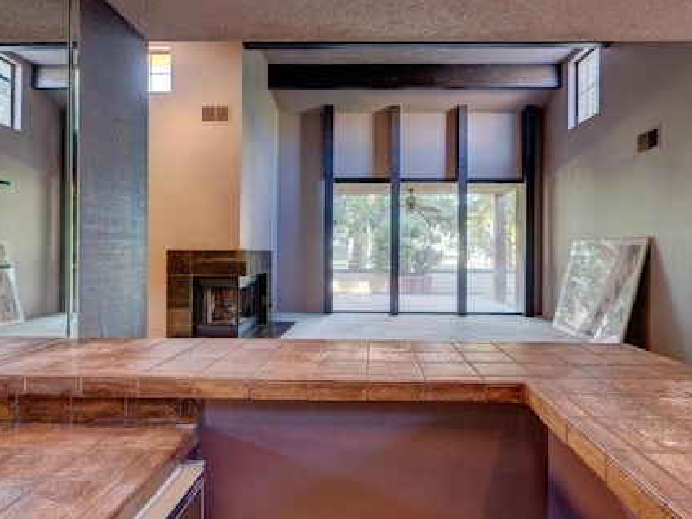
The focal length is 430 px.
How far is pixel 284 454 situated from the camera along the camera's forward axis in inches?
49.8

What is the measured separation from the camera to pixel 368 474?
4.11 ft

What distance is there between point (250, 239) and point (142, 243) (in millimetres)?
3490

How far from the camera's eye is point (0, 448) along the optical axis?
3.44 feet

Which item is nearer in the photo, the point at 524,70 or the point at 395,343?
the point at 395,343

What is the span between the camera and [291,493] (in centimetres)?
127

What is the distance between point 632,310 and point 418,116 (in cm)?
461

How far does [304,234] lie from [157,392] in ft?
20.8

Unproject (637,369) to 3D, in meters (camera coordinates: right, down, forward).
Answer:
(0.91, 0.35, 1.31)

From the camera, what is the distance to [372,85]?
21.3ft

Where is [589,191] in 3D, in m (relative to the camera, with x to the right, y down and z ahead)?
(3.31, -0.92, 5.65)

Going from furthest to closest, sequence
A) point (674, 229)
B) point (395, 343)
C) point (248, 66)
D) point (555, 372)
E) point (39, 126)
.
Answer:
1. point (248, 66)
2. point (674, 229)
3. point (39, 126)
4. point (395, 343)
5. point (555, 372)

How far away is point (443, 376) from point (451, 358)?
214mm

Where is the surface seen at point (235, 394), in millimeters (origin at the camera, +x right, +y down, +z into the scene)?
(-292, 360, 1151)

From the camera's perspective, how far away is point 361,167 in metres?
7.44

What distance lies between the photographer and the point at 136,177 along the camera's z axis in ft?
6.47

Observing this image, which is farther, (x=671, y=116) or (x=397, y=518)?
(x=671, y=116)

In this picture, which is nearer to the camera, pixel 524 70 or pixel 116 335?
pixel 116 335

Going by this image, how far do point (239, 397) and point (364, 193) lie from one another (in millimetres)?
6651

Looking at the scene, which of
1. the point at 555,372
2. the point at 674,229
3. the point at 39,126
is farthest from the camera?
the point at 674,229

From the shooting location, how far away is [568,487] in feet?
3.85

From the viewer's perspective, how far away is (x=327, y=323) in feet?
21.0

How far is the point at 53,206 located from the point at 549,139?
718 cm
